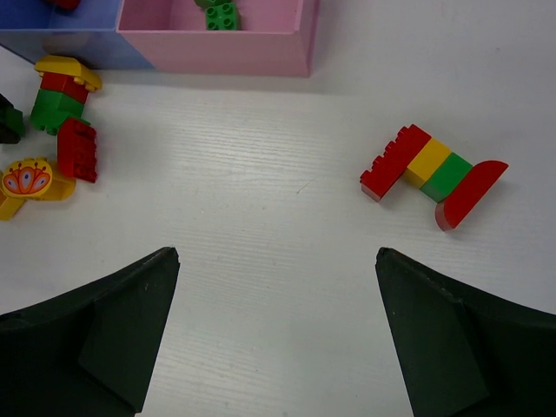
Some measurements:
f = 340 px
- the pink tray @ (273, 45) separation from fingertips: 0.209 meters
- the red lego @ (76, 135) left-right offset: left 0.206 meters
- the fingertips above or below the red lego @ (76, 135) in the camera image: below
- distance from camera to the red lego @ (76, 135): 0.348 meters
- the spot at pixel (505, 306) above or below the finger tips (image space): below
